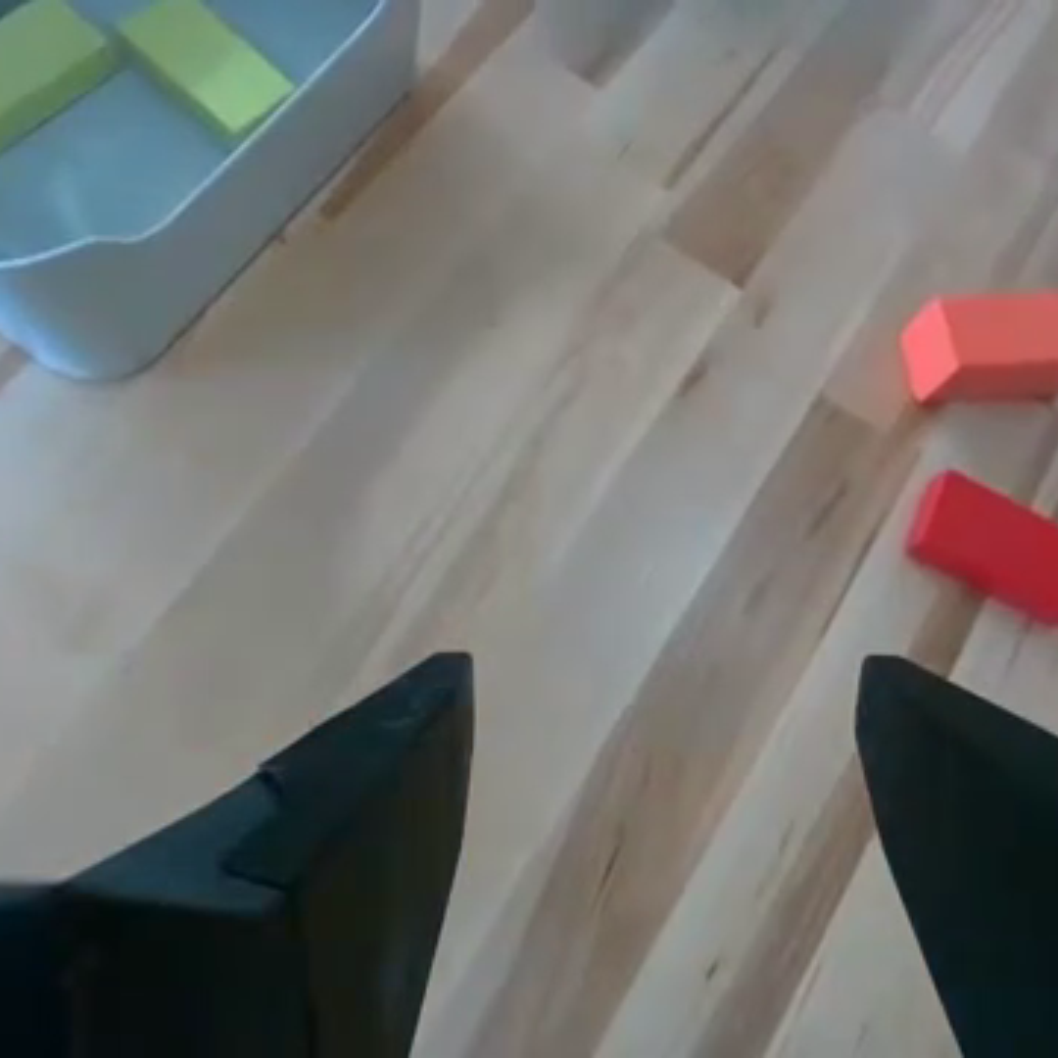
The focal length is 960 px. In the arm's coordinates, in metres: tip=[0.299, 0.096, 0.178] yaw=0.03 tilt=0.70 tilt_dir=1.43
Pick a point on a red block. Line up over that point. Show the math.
Red block: pixel (1018, 556)
Spot straight below the gripper: (541, 810)
Gap right in the image ≈ 0.160 m
Gap up in the image ≈ 0.083 m
Image right, in the arm's axes = (cos(yaw), sin(yaw)) = (cos(0.03), sin(0.03)) = (1.000, 0.030)
Image up, in the arm's axes = (-sin(yaw), cos(yaw)) = (-0.030, 1.000)
Move = gap right × image right + gap up × image up = 0.160 × (1.000, 0.030) + 0.083 × (-0.030, 1.000) = (0.158, 0.088) m
New position = tip + move = (0.299, 0.096) + (0.158, 0.088) = (0.457, 0.184) m
Distance to move = √(0.158² + 0.088²) = 0.181 m
Lined up before moving (within 0.02 m)? 0.181 ≥ 0.02, so no
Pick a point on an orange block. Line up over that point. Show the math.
Orange block: pixel (997, 348)
Spot straight below the gripper: (541, 810)
Gap right in the image ≈ 0.152 m
Gap up in the image ≈ 0.154 m
Image right, in the arm's axes = (cos(yaw), sin(yaw)) = (cos(0.03), sin(0.03)) = (1.000, 0.030)
Image up, in the arm's axes = (-sin(yaw), cos(yaw)) = (-0.030, 1.000)
Move = gap right × image right + gap up × image up = 0.152 × (1.000, 0.030) + 0.154 × (-0.030, 1.000) = (0.147, 0.159) m
New position = tip + move = (0.299, 0.096) + (0.147, 0.159) = (0.446, 0.255) m
Distance to move = √(0.147² + 0.159²) = 0.217 m
Lined up before moving (within 0.02 m)? 0.217 ≥ 0.02, so no
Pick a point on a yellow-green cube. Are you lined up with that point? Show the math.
Yellow-green cube: pixel (33, 63)
Spot straight below the gripper: (541, 810)
Gap right in the image ≈ -0.179 m
Gap up in the image ≈ 0.236 m
Image right, in the arm's axes = (cos(yaw), sin(yaw)) = (cos(0.03), sin(0.03)) = (1.000, 0.030)
Image up, in the arm's axes = (-sin(yaw), cos(yaw)) = (-0.030, 1.000)
Move = gap right × image right + gap up × image up = -0.179 × (1.000, 0.030) + 0.236 × (-0.030, 1.000) = (-0.186, 0.231) m
New position = tip + move = (0.299, 0.096) + (-0.186, 0.231) = (0.113, 0.327) m
Distance to move = √((-0.186)² + 0.231²) = 0.297 m
Lined up (within 0.02 m)? 0.297 ≥ 0.02, so no
